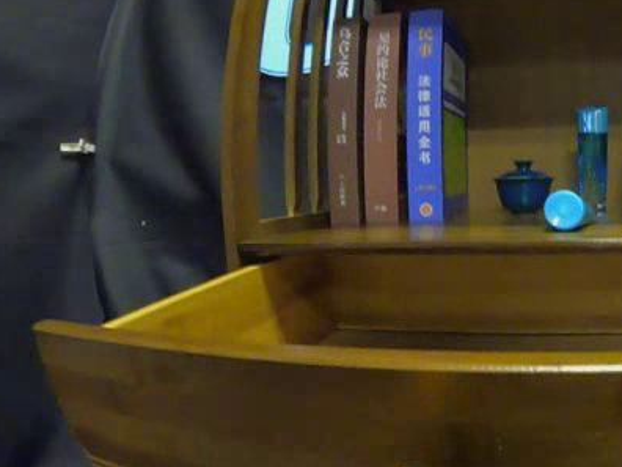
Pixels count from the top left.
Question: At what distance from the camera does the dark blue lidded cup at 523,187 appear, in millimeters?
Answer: 574

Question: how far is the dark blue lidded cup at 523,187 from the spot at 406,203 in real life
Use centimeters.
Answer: 14.3

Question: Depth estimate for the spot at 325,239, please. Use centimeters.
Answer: 43.6

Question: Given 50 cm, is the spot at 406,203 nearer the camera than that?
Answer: no

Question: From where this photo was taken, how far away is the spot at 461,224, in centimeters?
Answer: 51.7

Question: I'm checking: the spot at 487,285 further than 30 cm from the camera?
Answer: yes

